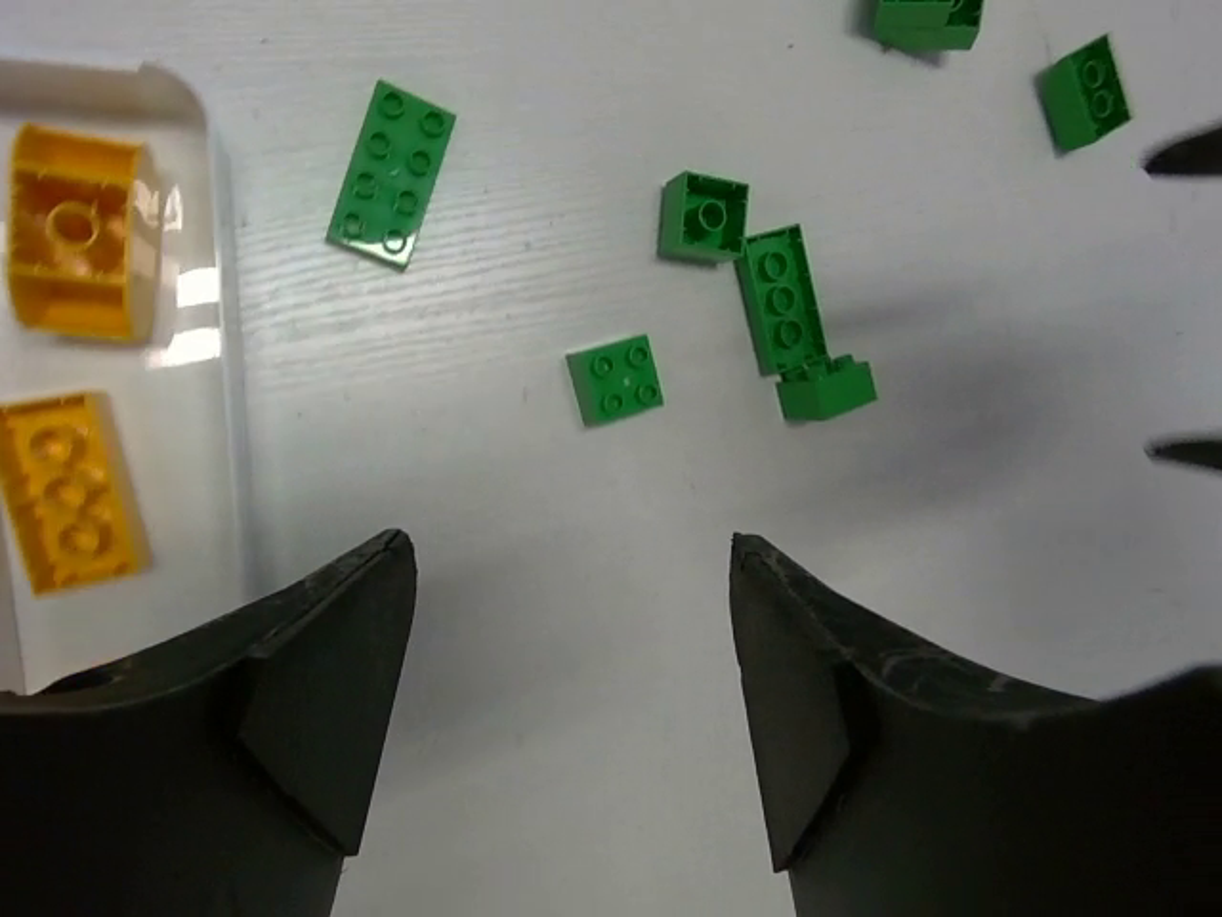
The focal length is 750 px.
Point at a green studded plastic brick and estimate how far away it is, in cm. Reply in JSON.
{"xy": [405, 132], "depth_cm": 28.5}
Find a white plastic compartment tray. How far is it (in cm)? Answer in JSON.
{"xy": [176, 386], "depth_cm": 27.2}
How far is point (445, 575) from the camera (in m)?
0.315
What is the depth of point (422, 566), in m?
0.312
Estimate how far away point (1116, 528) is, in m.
0.455
